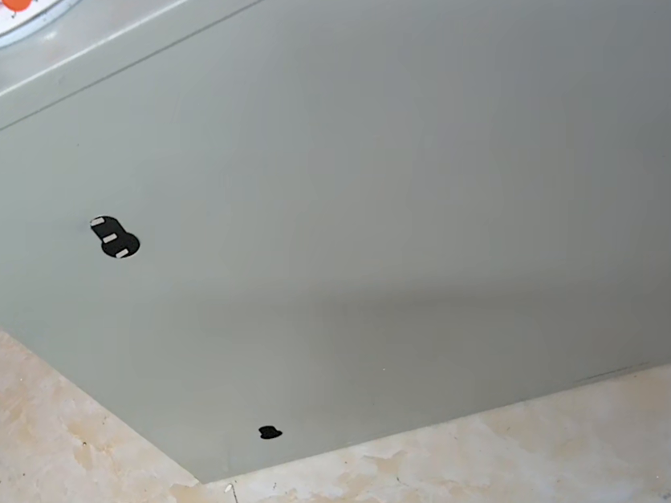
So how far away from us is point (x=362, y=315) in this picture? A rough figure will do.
28 cm.

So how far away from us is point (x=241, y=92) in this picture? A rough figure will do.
16 cm.

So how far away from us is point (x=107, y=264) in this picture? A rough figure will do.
20 cm.

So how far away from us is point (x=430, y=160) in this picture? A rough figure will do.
21 cm.

